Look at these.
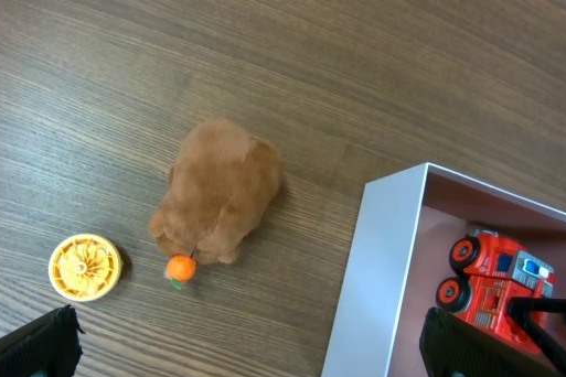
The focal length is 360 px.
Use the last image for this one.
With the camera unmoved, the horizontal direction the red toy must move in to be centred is left.
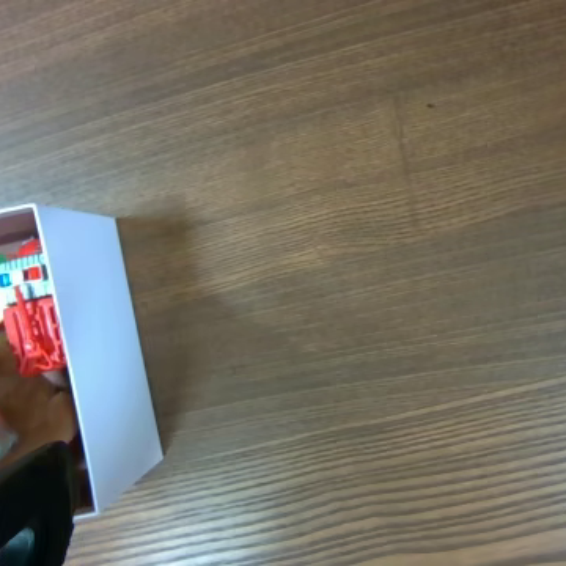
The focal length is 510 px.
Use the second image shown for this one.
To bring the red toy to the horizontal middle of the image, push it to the right.
